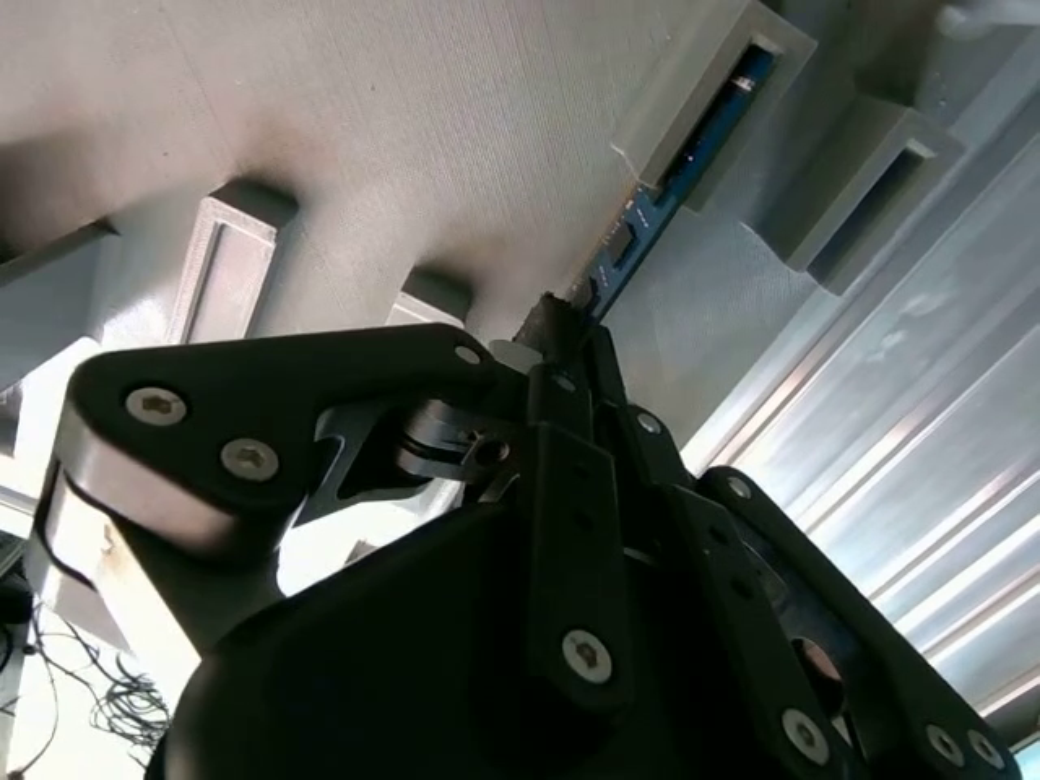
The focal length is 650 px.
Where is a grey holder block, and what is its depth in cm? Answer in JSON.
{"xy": [883, 158], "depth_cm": 12.1}
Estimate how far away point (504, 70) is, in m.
0.136
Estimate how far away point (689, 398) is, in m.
0.177
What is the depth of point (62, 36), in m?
0.135
